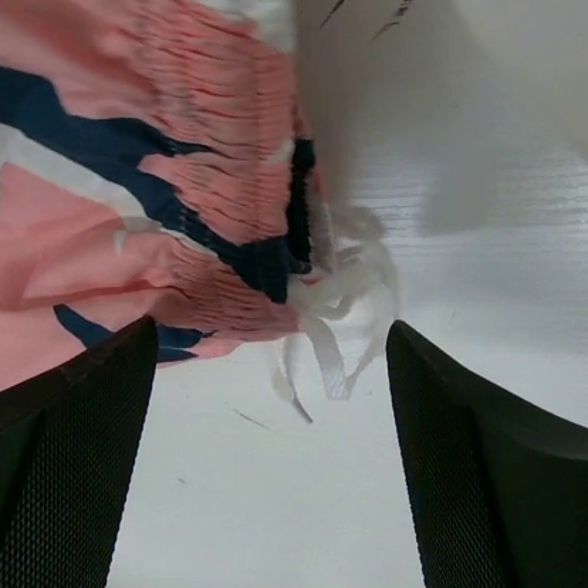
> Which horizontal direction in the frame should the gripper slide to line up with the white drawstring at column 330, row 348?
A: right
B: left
A
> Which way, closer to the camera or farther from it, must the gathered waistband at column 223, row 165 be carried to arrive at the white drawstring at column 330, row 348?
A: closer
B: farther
B
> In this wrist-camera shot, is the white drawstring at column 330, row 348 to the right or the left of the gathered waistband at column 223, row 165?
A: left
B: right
B
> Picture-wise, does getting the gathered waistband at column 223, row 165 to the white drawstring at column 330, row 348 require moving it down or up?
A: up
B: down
B
